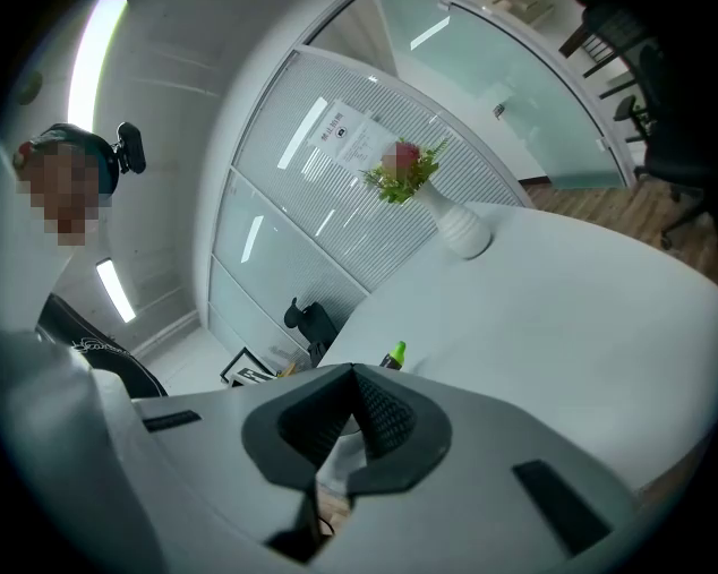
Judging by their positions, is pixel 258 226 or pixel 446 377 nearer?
pixel 446 377

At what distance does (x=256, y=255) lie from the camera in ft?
4.792

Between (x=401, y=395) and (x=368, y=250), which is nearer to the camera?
(x=401, y=395)

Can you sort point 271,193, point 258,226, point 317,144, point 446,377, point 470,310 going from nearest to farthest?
point 446,377, point 470,310, point 317,144, point 271,193, point 258,226

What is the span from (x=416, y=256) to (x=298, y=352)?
1.745 m

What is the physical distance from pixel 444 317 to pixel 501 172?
0.946 m

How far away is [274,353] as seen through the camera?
2.151 meters

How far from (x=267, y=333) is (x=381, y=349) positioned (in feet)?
6.528

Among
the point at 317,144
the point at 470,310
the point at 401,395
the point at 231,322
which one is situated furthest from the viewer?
the point at 231,322

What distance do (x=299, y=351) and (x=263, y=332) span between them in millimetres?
563

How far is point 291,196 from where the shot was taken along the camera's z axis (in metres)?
1.095

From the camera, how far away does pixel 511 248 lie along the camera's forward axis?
257 millimetres

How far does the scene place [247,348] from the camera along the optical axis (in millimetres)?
2430

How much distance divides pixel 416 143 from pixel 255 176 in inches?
47.45

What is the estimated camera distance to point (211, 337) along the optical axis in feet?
9.509

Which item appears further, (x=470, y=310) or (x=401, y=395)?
(x=470, y=310)

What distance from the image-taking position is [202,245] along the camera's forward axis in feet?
5.667

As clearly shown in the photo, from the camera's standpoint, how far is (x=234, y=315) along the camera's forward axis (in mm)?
2117

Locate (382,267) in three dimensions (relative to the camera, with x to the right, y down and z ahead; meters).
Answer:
(0.153, -0.127, 1.115)

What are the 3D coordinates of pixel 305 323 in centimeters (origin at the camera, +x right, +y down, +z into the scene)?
(-45.3, 30.7, 139.6)

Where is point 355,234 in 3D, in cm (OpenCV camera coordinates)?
(-2.6, -33.7, 108.0)

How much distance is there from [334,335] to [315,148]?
1305 millimetres

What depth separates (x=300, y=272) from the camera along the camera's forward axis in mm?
1364
